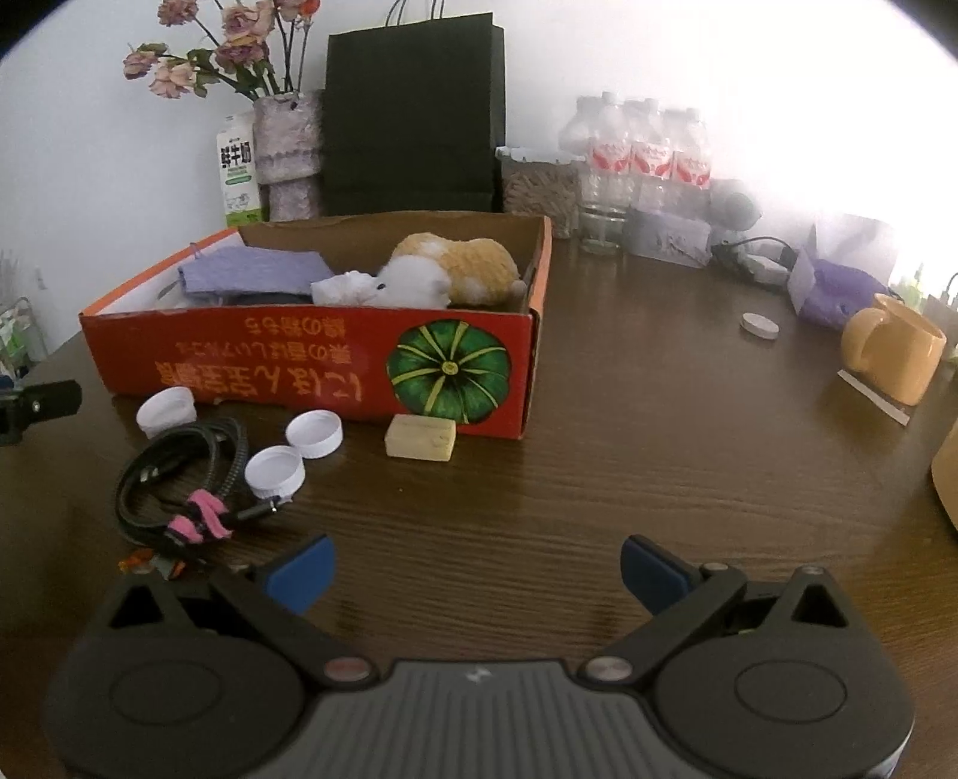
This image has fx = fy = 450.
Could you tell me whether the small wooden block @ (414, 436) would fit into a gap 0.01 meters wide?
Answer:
no
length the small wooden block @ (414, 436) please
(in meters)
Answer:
0.034 meters
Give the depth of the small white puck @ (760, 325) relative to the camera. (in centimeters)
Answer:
35.8 centimeters
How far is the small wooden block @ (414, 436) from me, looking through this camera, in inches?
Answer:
8.6 inches
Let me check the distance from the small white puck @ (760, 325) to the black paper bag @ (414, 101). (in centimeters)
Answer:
51.1 centimeters
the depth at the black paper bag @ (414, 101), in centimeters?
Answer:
47.7 centimeters
